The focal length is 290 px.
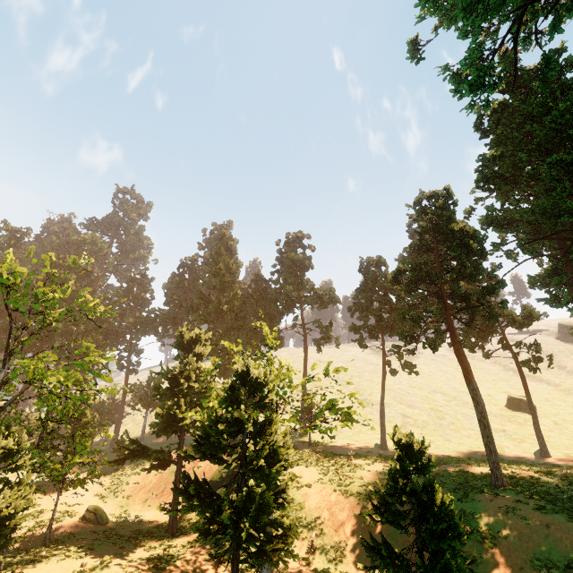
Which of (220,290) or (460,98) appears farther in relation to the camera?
(220,290)

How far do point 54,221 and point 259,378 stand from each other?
80.1m

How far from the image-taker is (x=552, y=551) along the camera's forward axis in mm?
11938

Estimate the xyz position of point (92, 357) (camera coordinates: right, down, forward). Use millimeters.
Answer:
(-9831, 3610, 14531)

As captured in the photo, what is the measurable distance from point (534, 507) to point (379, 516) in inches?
489

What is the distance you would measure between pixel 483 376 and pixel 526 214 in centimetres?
6445

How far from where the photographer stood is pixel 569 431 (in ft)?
130

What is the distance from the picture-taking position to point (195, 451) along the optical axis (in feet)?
32.2

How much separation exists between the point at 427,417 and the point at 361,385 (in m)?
18.4

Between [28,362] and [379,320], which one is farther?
[379,320]

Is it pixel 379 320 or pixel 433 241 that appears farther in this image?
pixel 379 320

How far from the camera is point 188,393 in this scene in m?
20.9

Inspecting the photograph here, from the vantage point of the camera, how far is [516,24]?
2102 cm

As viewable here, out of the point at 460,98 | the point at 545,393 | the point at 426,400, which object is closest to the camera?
the point at 460,98

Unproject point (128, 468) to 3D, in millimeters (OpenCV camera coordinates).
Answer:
(-16211, 18691, 29391)

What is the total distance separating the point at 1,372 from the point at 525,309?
1779 inches

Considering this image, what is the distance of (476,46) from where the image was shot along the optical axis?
21547mm

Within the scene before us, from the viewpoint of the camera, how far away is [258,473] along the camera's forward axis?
9.29 metres

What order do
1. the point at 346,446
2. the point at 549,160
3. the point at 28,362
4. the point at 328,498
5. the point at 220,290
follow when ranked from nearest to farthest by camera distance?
1. the point at 28,362
2. the point at 328,498
3. the point at 549,160
4. the point at 346,446
5. the point at 220,290

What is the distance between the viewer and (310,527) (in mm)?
16641

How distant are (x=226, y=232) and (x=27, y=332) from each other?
3237 centimetres

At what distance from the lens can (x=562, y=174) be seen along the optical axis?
22938 mm

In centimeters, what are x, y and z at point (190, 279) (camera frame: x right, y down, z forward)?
(-1822, -127, 5425)
